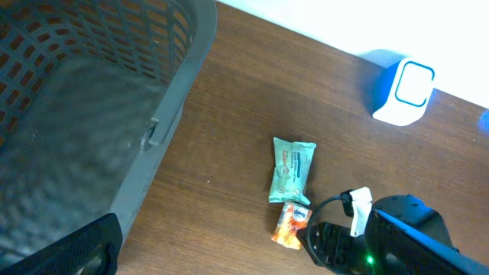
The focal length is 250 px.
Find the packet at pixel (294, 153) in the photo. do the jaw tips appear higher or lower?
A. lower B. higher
A. lower
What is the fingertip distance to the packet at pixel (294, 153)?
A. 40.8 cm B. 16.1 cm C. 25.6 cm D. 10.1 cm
A. 40.8 cm
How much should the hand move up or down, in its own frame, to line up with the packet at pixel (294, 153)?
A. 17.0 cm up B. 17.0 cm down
B. 17.0 cm down
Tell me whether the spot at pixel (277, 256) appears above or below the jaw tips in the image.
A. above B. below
B. below
